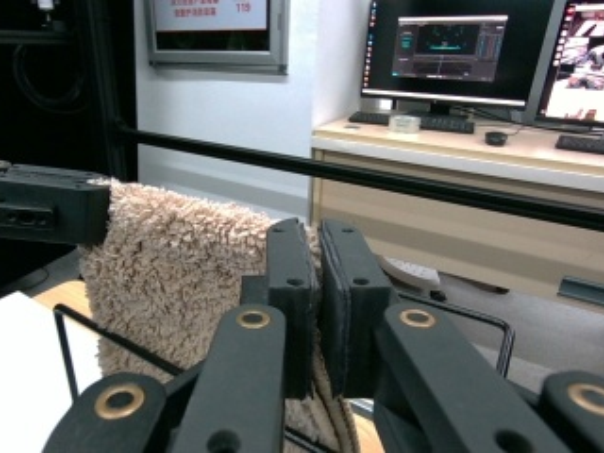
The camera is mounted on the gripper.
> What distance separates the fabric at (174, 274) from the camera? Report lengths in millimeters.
~154 mm
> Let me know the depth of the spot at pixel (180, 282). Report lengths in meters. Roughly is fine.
~0.15 m
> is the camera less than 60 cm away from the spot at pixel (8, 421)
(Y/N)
Y
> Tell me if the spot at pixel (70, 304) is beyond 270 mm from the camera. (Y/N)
Y
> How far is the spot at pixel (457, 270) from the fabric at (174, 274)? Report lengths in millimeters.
~1364 mm
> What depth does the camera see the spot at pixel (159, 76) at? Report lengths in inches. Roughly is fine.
~65 in
